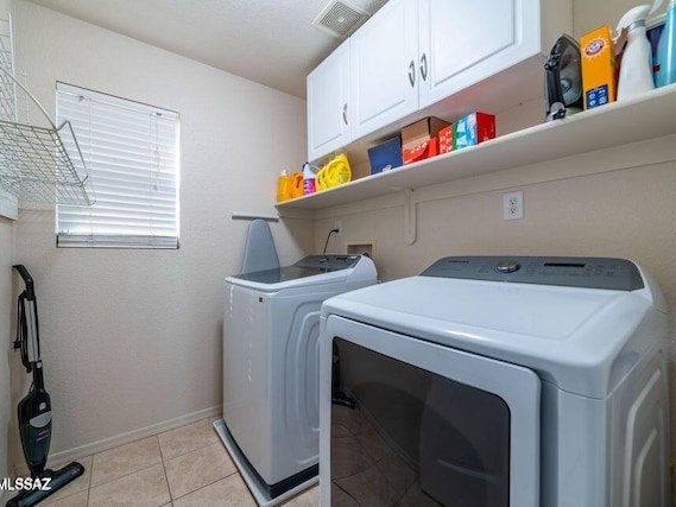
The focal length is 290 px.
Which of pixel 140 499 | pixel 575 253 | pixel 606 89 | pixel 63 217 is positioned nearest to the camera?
pixel 606 89

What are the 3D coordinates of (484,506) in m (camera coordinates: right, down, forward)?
(0.28, 0.50, 0.57)

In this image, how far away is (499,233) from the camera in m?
1.40

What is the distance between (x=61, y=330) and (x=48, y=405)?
0.40 metres

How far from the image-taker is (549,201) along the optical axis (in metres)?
1.25

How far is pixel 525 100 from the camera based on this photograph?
1.28 metres

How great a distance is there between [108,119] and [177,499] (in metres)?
2.24

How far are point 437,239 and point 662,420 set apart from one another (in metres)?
1.04

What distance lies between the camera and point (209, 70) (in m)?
2.14

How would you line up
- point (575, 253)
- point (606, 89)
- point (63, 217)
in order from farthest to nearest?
point (63, 217) → point (575, 253) → point (606, 89)

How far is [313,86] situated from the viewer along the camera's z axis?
205 centimetres

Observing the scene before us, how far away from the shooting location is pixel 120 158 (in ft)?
6.07

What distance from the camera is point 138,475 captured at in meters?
1.55

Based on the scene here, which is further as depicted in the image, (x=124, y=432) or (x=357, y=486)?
(x=124, y=432)

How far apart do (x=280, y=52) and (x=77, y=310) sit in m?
2.13

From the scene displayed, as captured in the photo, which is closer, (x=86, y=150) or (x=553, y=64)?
(x=553, y=64)

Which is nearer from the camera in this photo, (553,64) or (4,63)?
(553,64)

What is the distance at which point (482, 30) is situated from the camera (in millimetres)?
1101

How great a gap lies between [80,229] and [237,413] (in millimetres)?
1483

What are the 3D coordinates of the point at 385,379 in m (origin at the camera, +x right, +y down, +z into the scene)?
(0.13, 0.34, 0.79)

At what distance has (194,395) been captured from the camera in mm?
2052

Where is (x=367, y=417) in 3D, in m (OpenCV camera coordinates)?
(0.09, 0.49, 0.86)

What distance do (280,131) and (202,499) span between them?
2562mm
